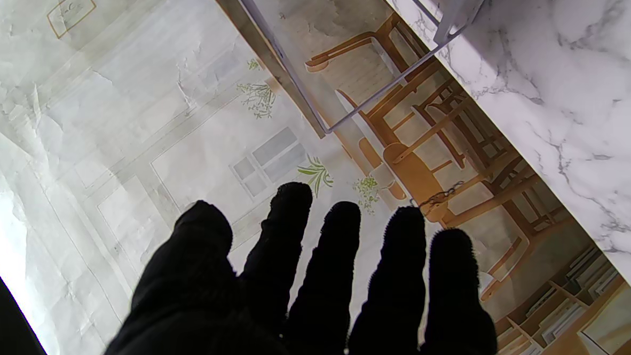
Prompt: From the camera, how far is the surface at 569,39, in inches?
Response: Looks like 8.5 in.

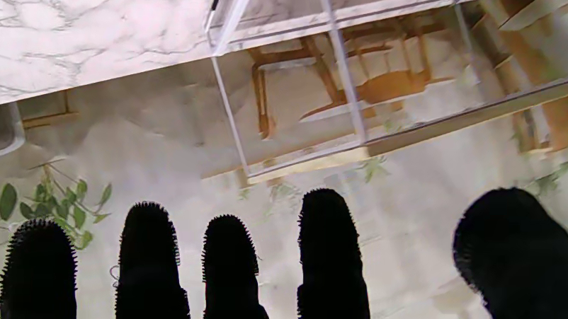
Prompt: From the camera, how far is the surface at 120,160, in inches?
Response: Looks like 26.1 in.

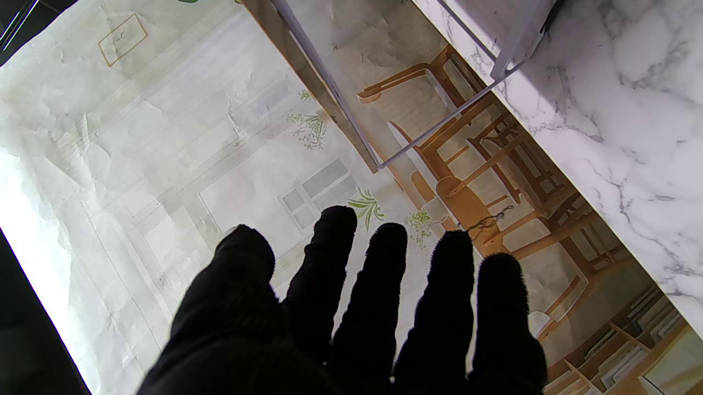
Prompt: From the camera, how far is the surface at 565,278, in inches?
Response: Looks like 21.9 in.

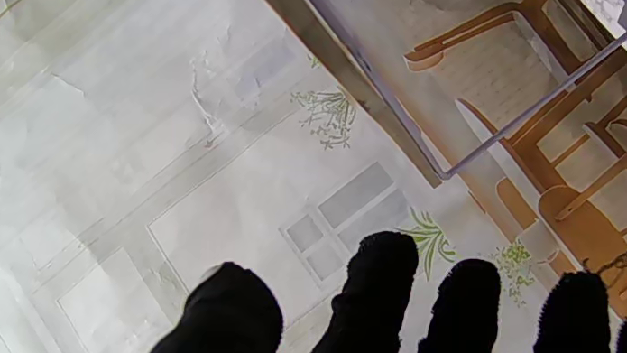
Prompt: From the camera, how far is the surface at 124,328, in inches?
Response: Looks like 26.7 in.

